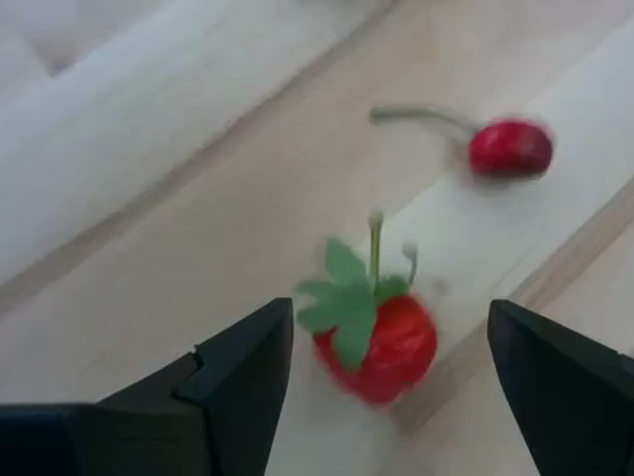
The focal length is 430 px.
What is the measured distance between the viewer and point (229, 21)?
0.428ft

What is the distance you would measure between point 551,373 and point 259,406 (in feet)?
0.178

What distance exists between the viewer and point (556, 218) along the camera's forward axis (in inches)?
5.51

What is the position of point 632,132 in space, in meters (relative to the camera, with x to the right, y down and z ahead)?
(0.115, -0.038, 0.146)

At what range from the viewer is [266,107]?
130 mm

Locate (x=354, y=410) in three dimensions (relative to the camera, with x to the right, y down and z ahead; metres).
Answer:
(0.012, 0.052, 0.128)

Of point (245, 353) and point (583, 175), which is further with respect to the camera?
point (583, 175)

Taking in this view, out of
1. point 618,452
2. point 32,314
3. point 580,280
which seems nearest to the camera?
point 618,452

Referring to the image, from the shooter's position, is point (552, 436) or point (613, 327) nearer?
point (552, 436)

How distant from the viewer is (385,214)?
133mm

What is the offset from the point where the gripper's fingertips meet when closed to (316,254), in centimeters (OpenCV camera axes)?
(-2.0, -1.6, 2.1)

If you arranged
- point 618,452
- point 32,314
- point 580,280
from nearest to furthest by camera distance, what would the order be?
point 618,452, point 32,314, point 580,280

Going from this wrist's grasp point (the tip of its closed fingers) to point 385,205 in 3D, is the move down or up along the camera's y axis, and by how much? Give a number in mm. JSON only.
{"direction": "up", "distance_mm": 31}

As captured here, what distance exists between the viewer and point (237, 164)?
12.8 centimetres

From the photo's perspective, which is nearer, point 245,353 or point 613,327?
point 245,353

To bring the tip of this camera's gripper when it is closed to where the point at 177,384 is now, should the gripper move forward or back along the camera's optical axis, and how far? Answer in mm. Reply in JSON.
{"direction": "back", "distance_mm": 43}

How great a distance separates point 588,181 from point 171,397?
14.7cm

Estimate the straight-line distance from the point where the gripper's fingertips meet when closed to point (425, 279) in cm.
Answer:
3.0

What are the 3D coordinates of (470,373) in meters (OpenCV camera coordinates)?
(0.050, 0.044, 0.133)

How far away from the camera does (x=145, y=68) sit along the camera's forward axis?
127 millimetres

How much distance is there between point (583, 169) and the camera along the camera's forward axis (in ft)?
0.467

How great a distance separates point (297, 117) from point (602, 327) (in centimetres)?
12.5

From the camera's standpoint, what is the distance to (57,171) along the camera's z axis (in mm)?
122

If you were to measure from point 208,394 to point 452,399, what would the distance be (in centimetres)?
9.6

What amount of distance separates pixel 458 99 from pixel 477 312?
70 millimetres

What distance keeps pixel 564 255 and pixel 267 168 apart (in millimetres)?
103

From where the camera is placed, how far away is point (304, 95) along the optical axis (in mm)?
132
